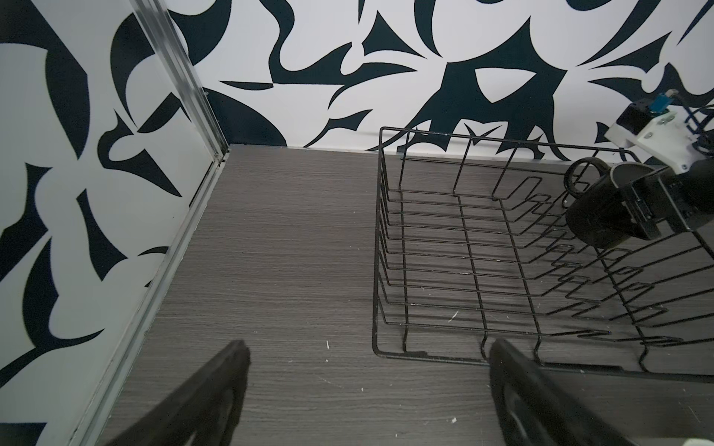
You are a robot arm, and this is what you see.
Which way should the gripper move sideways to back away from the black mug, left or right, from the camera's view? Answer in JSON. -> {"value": "left"}
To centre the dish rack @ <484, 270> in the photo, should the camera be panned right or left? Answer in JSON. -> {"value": "right"}
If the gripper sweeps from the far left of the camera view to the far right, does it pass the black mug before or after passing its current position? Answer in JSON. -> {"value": "after"}
